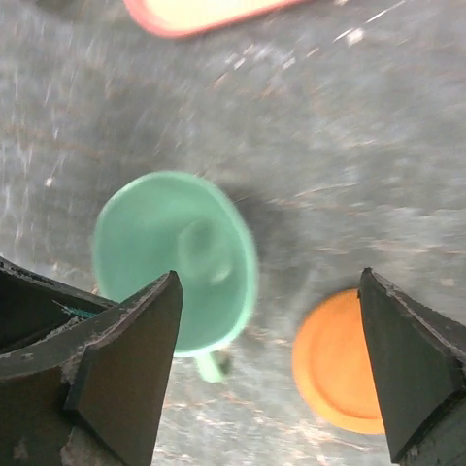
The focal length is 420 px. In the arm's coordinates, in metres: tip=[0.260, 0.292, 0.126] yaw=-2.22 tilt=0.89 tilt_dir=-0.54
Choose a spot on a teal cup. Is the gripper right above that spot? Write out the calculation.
Teal cup: at (172, 227)
Where the gripper would land: (297, 259)
Offset right in the image ≈ -0.077 m
Offset up in the image ≈ 0.021 m
Image right, in the arm's axes = (cos(yaw), sin(yaw)) = (cos(-2.22), sin(-2.22)) = (-0.605, -0.797)
Image up, in the arm's axes = (-sin(yaw), cos(yaw)) = (0.797, -0.605)
Move = offset right × image right + offset up × image up = -0.077 × (-0.605, -0.797) + 0.021 × (0.797, -0.605) = (0.063, 0.049) m
Goal = tip + move = (0.260, 0.292) + (0.063, 0.049) = (0.323, 0.341) m
Length of the move = √(0.063² + 0.049²) = 0.080 m
Lined up (within 0.02 m)? 0.080 ≥ 0.02, so no
